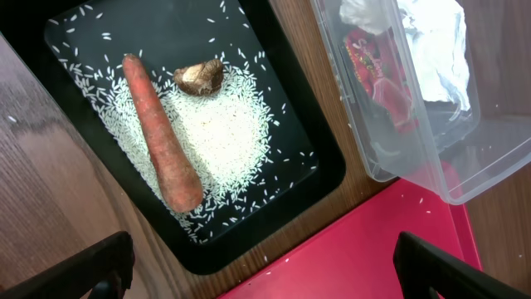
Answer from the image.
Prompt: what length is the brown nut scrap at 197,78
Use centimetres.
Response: 3.9 cm

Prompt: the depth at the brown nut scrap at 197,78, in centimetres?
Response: 22.8 cm

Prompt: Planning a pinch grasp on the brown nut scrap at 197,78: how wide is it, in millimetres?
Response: 26 mm

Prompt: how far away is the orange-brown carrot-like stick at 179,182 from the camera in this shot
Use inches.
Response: 9.0 in

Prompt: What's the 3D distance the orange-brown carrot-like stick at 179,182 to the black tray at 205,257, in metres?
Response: 0.092 m

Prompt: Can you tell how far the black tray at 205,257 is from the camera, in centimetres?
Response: 27.0 cm

